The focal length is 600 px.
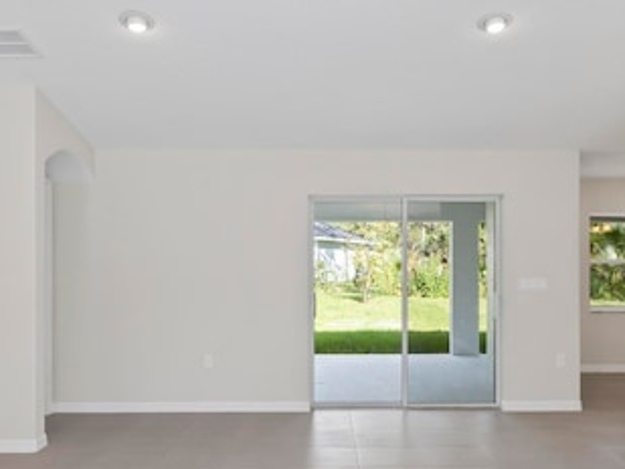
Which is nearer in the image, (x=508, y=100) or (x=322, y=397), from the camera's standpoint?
(x=508, y=100)

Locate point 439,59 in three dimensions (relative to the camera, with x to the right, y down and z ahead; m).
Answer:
(0.86, -1.17, 3.98)

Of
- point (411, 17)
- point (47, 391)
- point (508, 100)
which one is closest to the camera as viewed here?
point (411, 17)

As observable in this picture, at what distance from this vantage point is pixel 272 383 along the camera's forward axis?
5.44m

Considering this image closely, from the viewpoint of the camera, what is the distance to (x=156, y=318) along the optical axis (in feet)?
17.9

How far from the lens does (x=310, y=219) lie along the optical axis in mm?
5500

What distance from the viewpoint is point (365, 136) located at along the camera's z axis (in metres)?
5.21

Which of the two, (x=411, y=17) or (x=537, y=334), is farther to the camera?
(x=537, y=334)

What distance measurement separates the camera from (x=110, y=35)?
3.78 metres

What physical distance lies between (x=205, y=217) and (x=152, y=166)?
0.66 m

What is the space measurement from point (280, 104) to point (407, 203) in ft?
5.32

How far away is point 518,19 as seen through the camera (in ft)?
11.6

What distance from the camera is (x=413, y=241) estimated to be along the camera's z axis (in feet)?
18.5

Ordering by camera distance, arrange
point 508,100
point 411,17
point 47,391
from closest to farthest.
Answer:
point 411,17 → point 508,100 → point 47,391

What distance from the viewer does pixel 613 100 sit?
4.48 meters

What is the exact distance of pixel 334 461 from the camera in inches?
159

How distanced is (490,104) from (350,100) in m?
1.08

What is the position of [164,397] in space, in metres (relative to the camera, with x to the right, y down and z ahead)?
(-1.33, 1.48, 5.44)

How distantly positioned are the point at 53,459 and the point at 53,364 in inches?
57.9

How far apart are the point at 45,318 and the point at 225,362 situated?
61.1 inches

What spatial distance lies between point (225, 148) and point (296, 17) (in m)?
2.11

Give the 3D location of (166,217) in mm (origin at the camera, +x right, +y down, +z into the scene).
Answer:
(-1314, -153, 5512)

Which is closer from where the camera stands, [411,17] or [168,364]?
[411,17]
